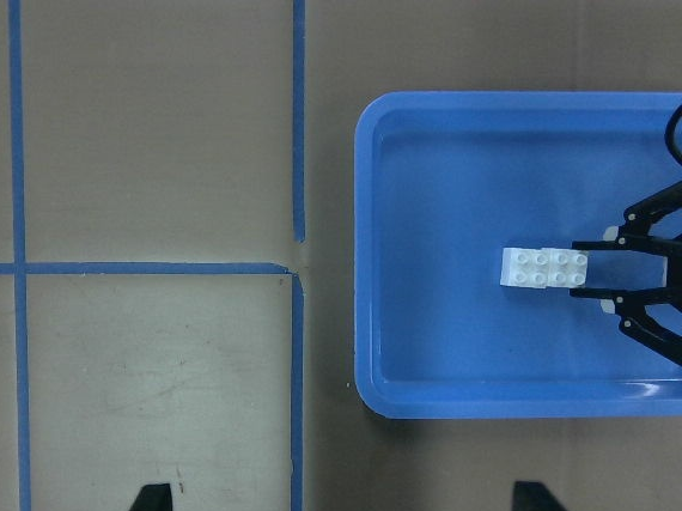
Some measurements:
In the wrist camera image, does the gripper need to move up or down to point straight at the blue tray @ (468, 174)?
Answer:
Up.
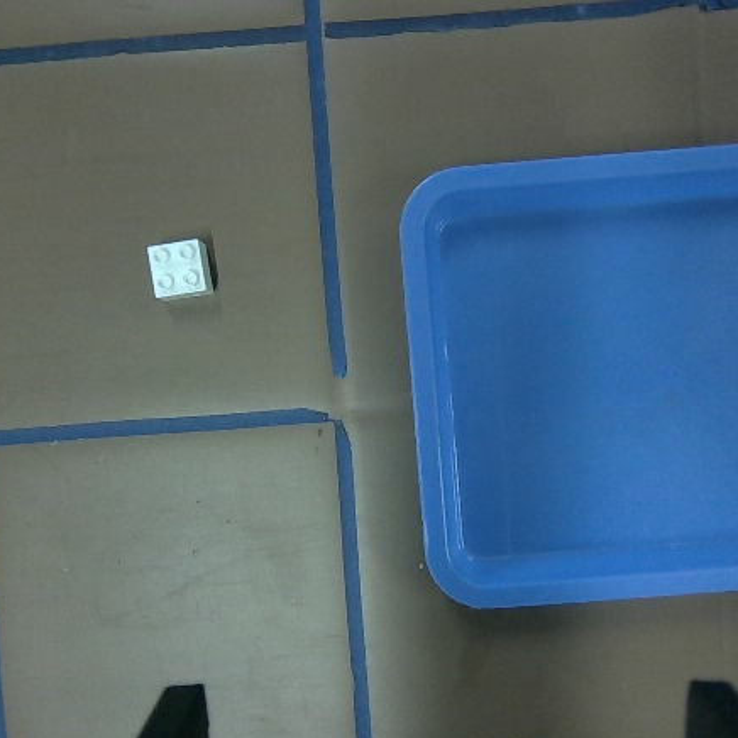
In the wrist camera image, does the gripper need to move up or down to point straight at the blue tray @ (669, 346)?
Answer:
Up.
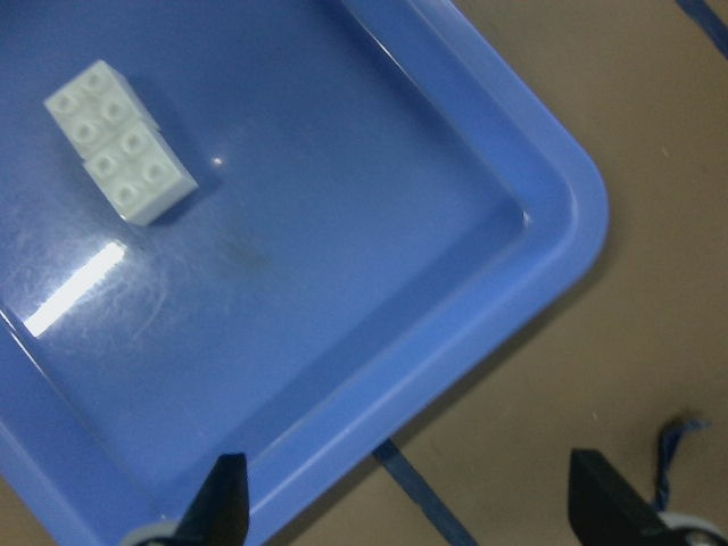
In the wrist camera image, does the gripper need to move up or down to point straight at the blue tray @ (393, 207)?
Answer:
Up.
